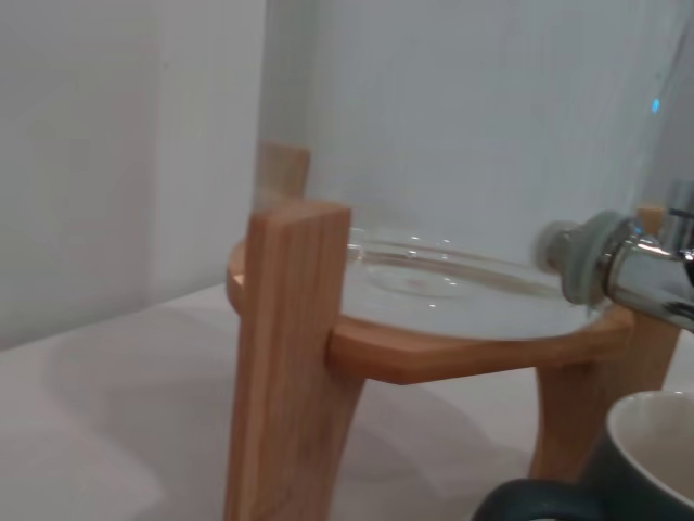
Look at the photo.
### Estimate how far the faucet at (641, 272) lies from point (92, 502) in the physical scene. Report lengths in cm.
22.0 cm.

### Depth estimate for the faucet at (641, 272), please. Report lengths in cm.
20.3 cm.

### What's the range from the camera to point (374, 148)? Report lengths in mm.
218 mm.

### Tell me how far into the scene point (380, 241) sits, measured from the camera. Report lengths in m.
0.228 m.

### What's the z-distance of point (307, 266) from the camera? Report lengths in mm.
187 mm.

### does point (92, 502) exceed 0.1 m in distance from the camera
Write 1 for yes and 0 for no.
1

